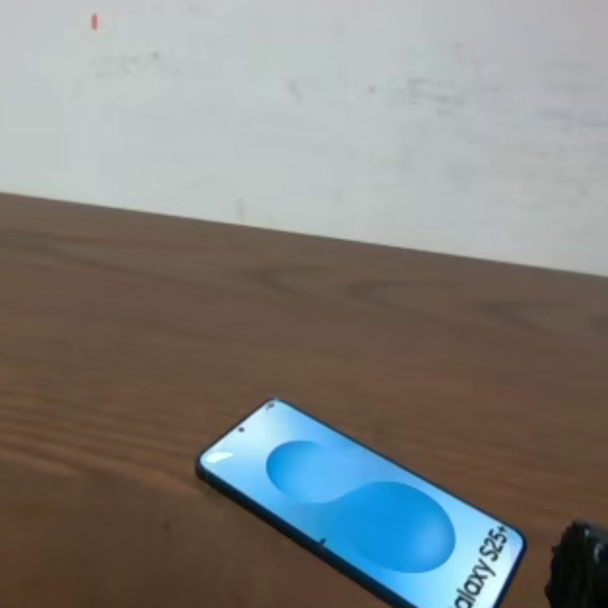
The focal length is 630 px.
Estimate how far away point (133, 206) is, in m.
0.607
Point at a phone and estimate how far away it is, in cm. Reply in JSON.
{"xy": [420, 546], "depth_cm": 29.5}
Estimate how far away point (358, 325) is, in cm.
47.4
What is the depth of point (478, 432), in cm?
38.4
